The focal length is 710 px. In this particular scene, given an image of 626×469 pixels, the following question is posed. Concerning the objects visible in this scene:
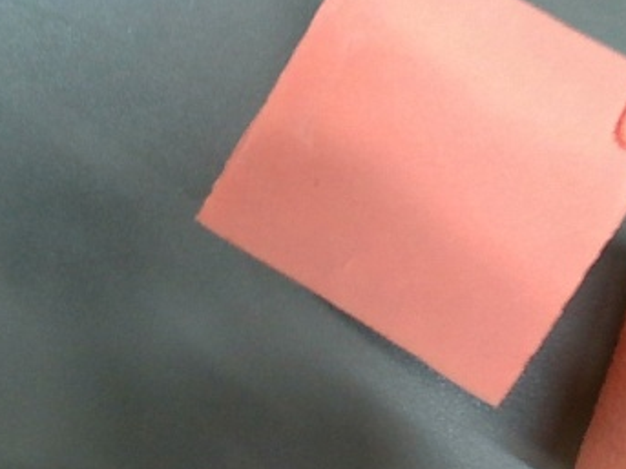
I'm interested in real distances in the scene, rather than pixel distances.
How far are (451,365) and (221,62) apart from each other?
103 mm

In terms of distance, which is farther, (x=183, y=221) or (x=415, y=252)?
(x=183, y=221)

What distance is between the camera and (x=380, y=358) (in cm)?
18.2

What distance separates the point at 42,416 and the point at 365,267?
0.372 feet

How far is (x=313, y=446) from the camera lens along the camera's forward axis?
182 millimetres

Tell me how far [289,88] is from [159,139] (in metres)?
0.071

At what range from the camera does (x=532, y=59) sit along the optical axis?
4.79 inches

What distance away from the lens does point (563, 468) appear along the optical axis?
180mm

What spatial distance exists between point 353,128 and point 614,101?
41mm

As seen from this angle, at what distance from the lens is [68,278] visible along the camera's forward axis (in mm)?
186

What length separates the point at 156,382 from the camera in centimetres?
18.4

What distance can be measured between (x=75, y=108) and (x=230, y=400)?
8.8 centimetres

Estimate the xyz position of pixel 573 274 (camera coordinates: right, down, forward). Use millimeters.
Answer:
(42, 7, 121)

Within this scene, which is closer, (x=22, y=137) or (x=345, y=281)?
(x=345, y=281)

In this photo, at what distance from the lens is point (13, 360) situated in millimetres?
186

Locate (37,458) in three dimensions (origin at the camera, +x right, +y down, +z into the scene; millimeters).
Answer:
(-77, 63, 185)

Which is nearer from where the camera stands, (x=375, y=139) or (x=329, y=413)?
(x=375, y=139)

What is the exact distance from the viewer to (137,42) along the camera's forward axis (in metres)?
0.187

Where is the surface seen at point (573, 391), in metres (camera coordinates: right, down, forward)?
(0.064, 0.039, 0.181)

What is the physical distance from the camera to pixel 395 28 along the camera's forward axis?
0.405 ft

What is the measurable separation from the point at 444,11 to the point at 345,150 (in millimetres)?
27
